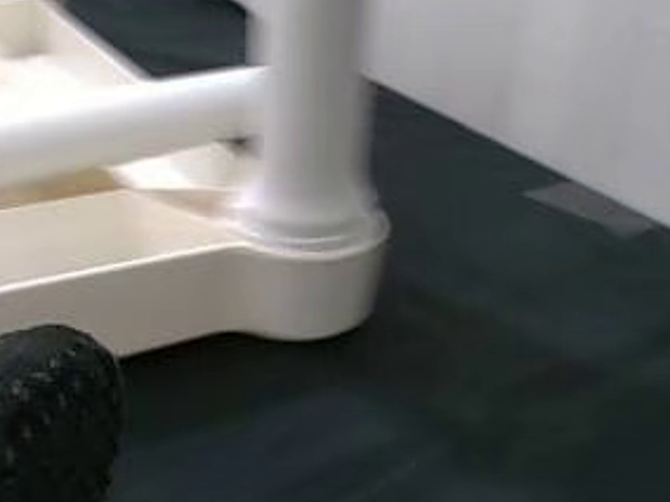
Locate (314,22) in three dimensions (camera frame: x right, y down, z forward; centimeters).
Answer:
(-0.6, -7.4, 31.2)

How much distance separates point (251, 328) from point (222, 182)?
0.08 metres

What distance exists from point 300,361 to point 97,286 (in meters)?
0.07

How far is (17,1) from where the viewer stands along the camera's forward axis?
56.7cm

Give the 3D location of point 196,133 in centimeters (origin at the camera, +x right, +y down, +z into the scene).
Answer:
(-5.5, -4.7, 38.6)

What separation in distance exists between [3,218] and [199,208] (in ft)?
0.23

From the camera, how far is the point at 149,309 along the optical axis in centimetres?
31.7

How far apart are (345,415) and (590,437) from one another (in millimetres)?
81

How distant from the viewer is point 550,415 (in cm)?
31.9

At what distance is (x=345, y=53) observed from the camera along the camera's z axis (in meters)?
0.32

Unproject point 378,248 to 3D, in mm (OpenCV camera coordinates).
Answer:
(17, -1, 352)

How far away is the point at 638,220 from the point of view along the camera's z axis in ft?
1.57

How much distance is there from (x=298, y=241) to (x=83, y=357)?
247 millimetres

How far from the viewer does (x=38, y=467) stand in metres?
0.08

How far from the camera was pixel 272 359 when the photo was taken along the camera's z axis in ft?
1.08

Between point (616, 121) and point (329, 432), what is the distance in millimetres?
267

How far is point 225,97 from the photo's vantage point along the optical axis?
392 millimetres

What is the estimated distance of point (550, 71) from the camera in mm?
514
